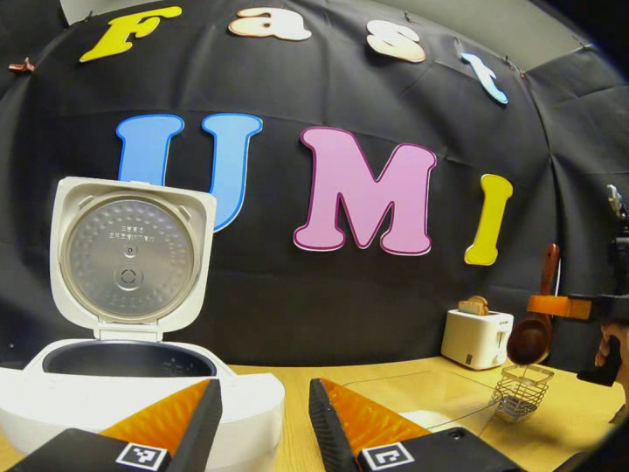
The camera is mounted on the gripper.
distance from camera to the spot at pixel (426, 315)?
70.0 cm

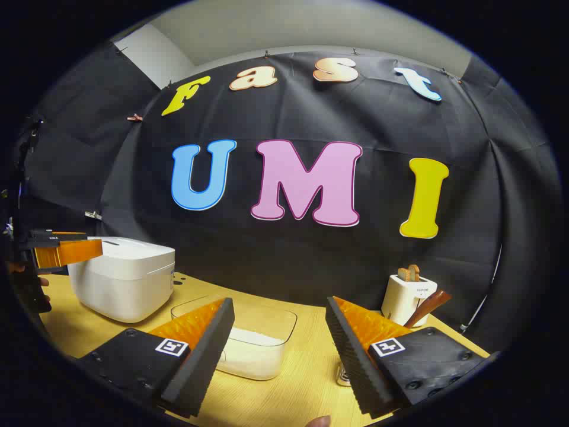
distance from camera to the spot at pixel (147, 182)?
72.2 cm

